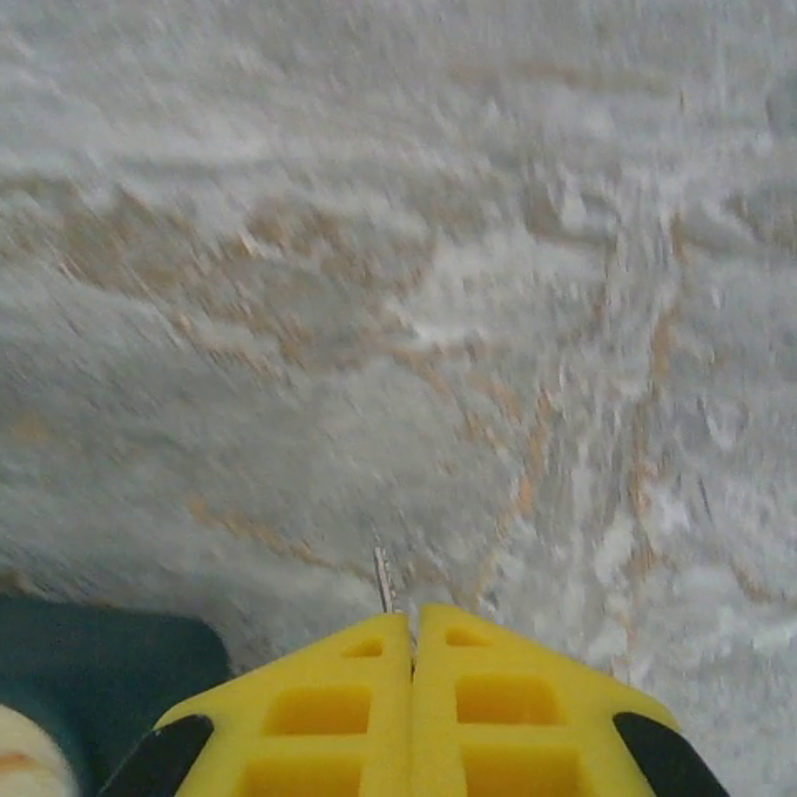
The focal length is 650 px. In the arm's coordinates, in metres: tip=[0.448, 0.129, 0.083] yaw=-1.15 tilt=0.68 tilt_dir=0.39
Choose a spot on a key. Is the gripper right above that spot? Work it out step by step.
Key: pixel (382, 581)
Spot straight below the gripper: (407, 606)
Error right in the picture ~ -0.006 m
Error up in the picture ~ 0.005 m
Picture right, in the arm's axes = (cos(yaw), sin(yaw)) = (cos(-1.15), sin(-1.15)) = (0.408, -0.913)
Picture up, in the arm's axes = (-sin(yaw), cos(yaw)) = (0.913, 0.408)
Move = error right * picture right + error up * picture up = -0.006 * (0.408, -0.913) + 0.005 * (0.913, 0.408) = (0.002, 0.008) m
Goal = tip + move = (0.448, 0.129) + (0.002, 0.008) = (0.450, 0.137) m
Distance to move = sqrt(0.002**2 + 0.008**2) = 0.008 m
Lined up (within 0.02 m)? 0.008 < 0.02, so yes
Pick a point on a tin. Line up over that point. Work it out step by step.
Tin: pixel (37, 648)
Spot straight below the gripper: (407, 606)
Error right in the picture ~ -0.083 m
Error up in the picture ~ -0.008 m
Picture right, in the arm's axes = (cos(yaw), sin(yaw)) = (cos(-1.15), sin(-1.15)) = (0.408, -0.913)
Picture up, in the arm's axes = (-sin(yaw), cos(yaw)) = (0.913, 0.408)
Move = error right * picture right + error up * picture up = -0.083 * (0.408, -0.913) + (-0.008) * (0.913, 0.408) = (-0.041, 0.073) m
Goal = tip + move = (0.448, 0.129) + (-0.041, 0.073) = (0.407, 0.202) m
Distance to move = sqrt((-0.041)**2 + 0.073**2) = 0.084 m
Lined up already (within 0.02 m)? 0.084 >= 0.02, so no
